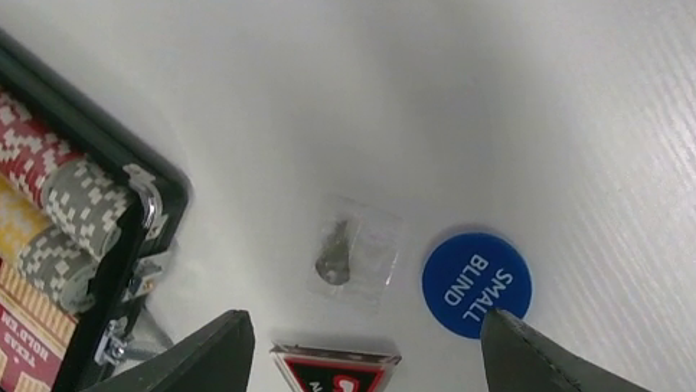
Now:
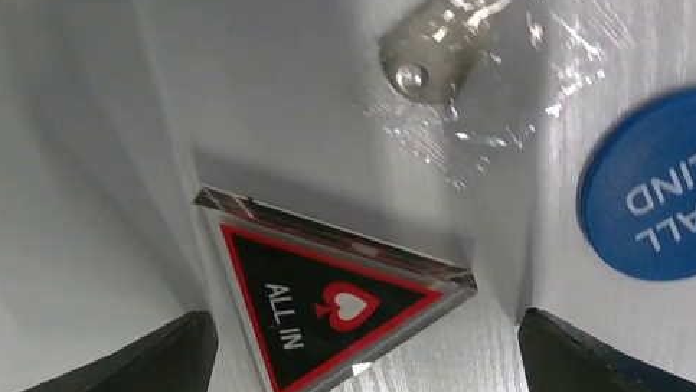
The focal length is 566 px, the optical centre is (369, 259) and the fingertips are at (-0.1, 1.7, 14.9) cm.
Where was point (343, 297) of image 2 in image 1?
[342, 382]
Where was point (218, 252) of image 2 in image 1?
[286, 373]
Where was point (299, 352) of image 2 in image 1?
out of view
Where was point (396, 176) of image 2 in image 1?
[344, 318]
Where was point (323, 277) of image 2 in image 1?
[330, 374]
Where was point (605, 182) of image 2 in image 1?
[430, 293]
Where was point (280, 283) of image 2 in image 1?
[314, 380]
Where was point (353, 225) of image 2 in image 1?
[340, 346]
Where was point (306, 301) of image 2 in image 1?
[328, 388]
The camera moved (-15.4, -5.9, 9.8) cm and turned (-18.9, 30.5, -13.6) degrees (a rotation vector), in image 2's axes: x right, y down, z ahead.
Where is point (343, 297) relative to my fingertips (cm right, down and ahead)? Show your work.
Same point in image 1: (342, 382)
Lens distortion: small
Corrected for the turn = (342, 382) rotated by (18.9, -30.5, 13.6) degrees = (-10, 142)
Disparity in x = -10 - 343 = -353 px
Pixels from centre = -10 - 369 = -379 px
Depth = (focal length · move right - pixels from centre · move ahead) / disparity = (566 · (-15.4) - (-379) · 9.8) / (-353) = (-8716.4 - (-3714.2)) / (-353) = -5002.2 / (-353) = 14.2 cm
Right of the camera = (x - centre x) · depth / focal length = (343 - 369) · 14.2 / 566 = -0.7 cm
Down from the camera = (y - centre y) · depth / focal length = (297 - 259) · 14.2 / 566 = 1.0 cm
Offset = (right, down, depth) - fingertips = (-0.7, 1.0, 14.2) - (-0.1, 1.7, 14.9) = (-0.6, -0.7, -0.7) cm
Would closing now pinch that exact spot? maybe
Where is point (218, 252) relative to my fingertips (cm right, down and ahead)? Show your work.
Same point in image 1: (286, 373)
Lens distortion: small
Corrected for the turn = (286, 373) rotated by (18.9, -30.5, 13.6) degrees = (-94, 114)
Disparity in x = -94 - 218 = -312 px
Pixels from centre = -94 - 369 = -463 px
Depth = (focal length · move right - pixels from centre · move ahead) / disparity = (566 · (-15.4) - (-463) · 9.8) / (-312) = (-8716.4 - (-4537.4)) / (-312) = -4179 / (-312) = 13.4 cm
Right of the camera = (x - centre x) · depth / focal length = (218 - 369) · 13.4 / 566 = -3.6 cm
Down from the camera = (y - centre y) · depth / focal length = (252 - 259) · 13.4 / 566 = -0.2 cm
Offset = (right, down, depth) - fingertips = (-3.6, -0.2, 13.4) - (-0.1, 1.7, 14.9) = (-3.5, -1.9, -1.5) cm
Would closing now pinch that exact spot? no
